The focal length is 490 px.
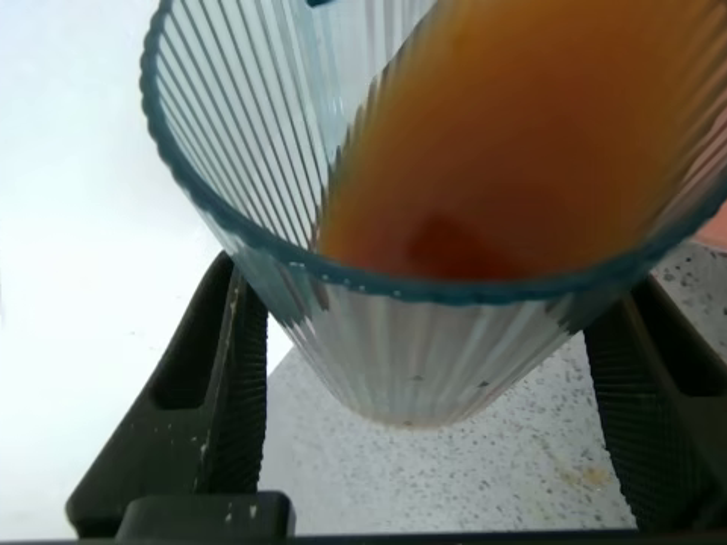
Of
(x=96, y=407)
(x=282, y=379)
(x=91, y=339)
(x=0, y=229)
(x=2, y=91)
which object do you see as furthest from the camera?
(x=282, y=379)

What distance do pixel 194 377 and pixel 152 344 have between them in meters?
0.329

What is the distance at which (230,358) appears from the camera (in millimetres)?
85

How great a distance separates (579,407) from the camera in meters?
0.229

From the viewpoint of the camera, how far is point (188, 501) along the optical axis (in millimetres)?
63

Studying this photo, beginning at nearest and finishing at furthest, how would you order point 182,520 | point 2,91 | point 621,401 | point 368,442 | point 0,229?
point 182,520, point 621,401, point 2,91, point 0,229, point 368,442

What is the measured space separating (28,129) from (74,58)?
0.039 m

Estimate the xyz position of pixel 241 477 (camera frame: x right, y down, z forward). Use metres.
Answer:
(-0.021, 0.035, 0.084)

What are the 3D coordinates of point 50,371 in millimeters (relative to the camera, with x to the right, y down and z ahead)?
(-225, 72, 358)

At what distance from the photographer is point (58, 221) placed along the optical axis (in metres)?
0.242

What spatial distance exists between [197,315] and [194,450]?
29 millimetres

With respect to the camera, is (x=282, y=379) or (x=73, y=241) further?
(x=282, y=379)

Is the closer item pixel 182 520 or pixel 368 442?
pixel 182 520

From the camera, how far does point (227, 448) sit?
3.10 inches

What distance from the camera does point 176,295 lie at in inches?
13.45

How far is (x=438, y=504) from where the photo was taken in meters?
0.319

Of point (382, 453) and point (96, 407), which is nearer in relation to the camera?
point (382, 453)

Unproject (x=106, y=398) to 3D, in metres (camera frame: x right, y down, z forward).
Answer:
(-0.224, 0.111, 0.434)

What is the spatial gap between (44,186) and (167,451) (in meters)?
0.199

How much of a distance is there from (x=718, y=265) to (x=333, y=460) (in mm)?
345

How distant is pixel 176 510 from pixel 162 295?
0.295 meters

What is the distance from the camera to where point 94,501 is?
0.217 ft

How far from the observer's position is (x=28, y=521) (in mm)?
479
